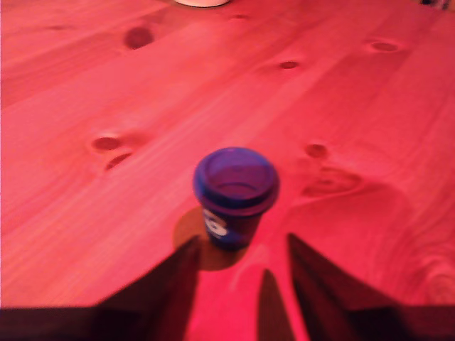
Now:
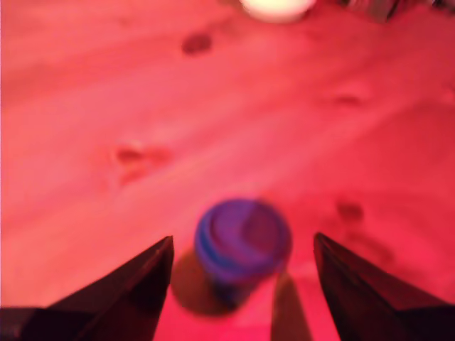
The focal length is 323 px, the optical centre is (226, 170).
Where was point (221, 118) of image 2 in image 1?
[182, 98]
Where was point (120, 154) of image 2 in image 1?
[96, 145]
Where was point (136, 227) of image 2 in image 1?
[133, 203]
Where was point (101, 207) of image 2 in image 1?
[92, 193]
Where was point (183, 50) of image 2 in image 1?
[127, 45]
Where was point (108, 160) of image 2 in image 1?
[85, 152]
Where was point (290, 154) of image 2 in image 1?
[253, 116]
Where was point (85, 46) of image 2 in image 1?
[26, 56]
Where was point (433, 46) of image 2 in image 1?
[346, 10]
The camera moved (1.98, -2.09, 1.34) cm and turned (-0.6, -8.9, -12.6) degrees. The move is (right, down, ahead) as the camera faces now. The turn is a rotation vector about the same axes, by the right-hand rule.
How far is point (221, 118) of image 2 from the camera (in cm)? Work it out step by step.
Same point in image 1: (182, 98)
Lens distortion: small
With the camera's turn undone = (182, 98) rotated by (0.6, 8.9, 12.6) degrees = (249, 92)
Shift in x = 249 - 221 = 28 px
Pixels from centre = 249 - 226 = 23 px
Depth = (focal length × move right - pixels from centre × move ahead) / shift = (323 × 1.98 - 23 × 1.34) / 28 = (639.54 - 30.82) / 28 = 608.72 / 28 = 21.7 cm
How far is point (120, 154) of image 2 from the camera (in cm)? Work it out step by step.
Same point in image 1: (96, 145)
Lens distortion: small
With the camera's turn undone = (96, 145) rotated by (0.6, 8.9, 12.6) degrees = (159, 122)
Shift in x = 159 - 120 = 39 px
Pixels from centre = 159 - 226 = -67 px
Depth = (focal length × move right - pixels from centre × move ahead) / shift = (323 × 1.98 - (-67) × 1.34) / 39 = (639.54 - (-89.78)) / 39 = 729.32 / 39 = 18.7 cm
